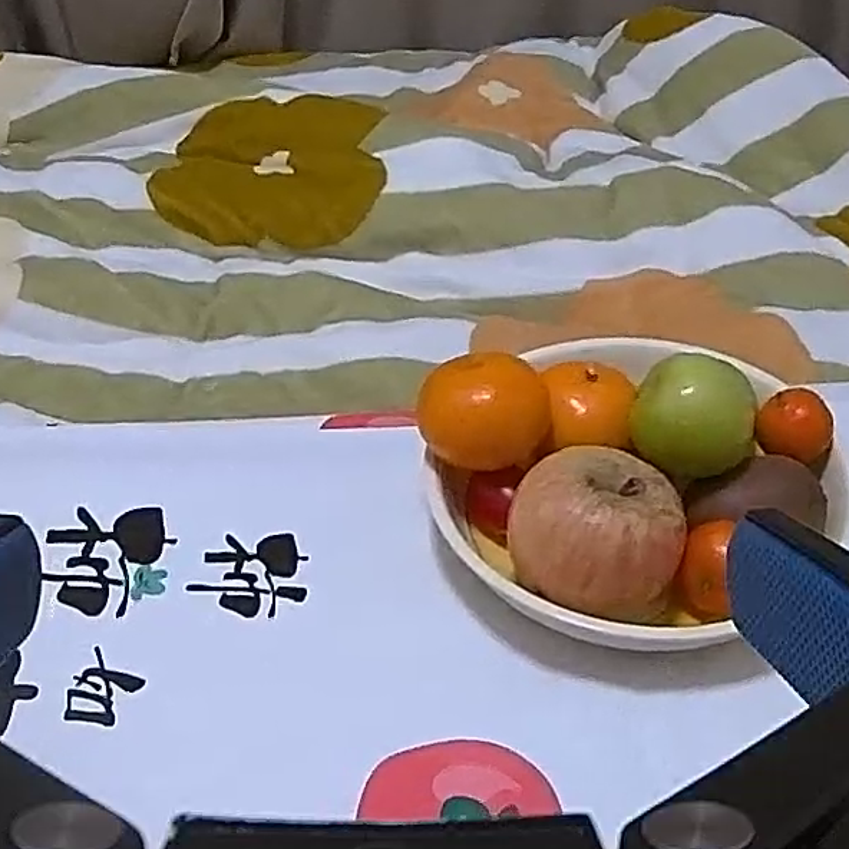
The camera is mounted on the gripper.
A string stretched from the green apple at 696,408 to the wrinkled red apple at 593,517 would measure 3 inches.
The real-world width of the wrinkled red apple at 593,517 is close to 3 inches.
